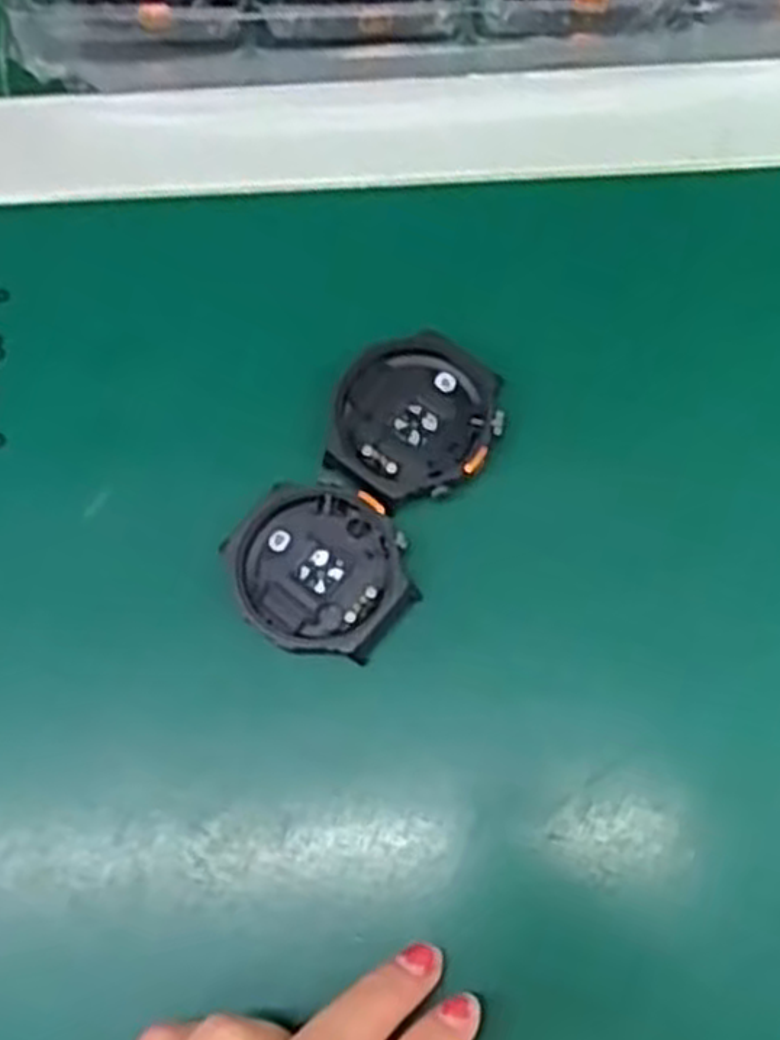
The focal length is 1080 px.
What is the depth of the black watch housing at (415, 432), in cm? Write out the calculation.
Edge pixels: (329, 425), (505, 425)
Actual size ≈ 5.4 cm
Size in pixels = 505 - 329 = 176 px
Distance = focal length * actual size / size in pixels = 1080 * 5.4 / 176 = 33.1 cm
